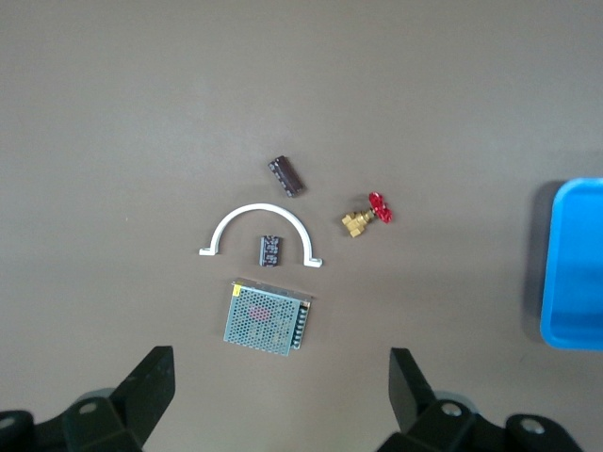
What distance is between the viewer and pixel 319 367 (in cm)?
62.9

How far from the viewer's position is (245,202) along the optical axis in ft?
1.970

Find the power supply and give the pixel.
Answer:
(268, 317)

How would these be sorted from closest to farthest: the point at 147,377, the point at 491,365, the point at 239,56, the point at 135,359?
the point at 147,377 < the point at 239,56 < the point at 491,365 < the point at 135,359

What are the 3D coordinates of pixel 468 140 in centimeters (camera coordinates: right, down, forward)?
(25.4, -13.8, 56.2)

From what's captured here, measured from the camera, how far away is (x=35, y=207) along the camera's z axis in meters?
0.626

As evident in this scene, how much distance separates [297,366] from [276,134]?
15.52 inches

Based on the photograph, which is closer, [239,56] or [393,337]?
[239,56]

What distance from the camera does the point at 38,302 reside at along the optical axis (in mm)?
650

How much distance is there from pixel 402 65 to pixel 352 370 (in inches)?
19.76

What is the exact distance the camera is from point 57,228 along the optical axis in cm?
62.9

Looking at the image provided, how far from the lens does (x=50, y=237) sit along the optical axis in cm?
63.2

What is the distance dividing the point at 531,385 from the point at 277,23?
71.9 cm

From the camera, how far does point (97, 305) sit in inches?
25.32

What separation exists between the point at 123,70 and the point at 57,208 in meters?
0.262

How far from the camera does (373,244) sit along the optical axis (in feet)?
1.948

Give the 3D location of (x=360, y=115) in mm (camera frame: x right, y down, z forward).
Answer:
(87, -179, 568)

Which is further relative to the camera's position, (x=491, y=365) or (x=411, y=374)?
(x=491, y=365)
